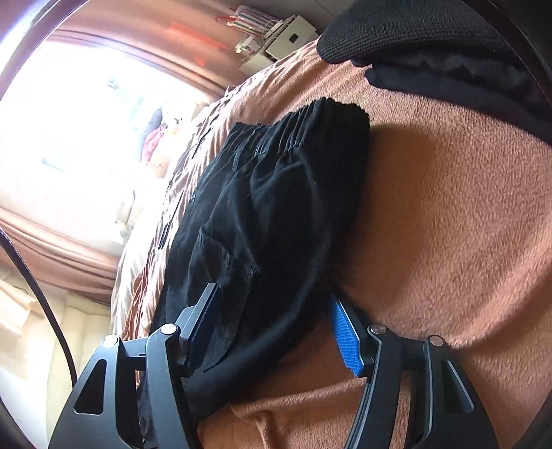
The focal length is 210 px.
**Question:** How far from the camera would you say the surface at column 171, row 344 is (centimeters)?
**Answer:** Around 6.7 centimeters.

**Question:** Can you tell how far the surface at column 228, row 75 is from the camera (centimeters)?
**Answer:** I'd estimate 115.5 centimeters.

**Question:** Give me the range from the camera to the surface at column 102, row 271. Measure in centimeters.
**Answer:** Somewhere near 106.7 centimeters.

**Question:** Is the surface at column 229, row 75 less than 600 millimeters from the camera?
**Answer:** no

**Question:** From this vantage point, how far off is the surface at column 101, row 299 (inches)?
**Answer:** About 44.4 inches from the camera.

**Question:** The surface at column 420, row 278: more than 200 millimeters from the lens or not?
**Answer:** no

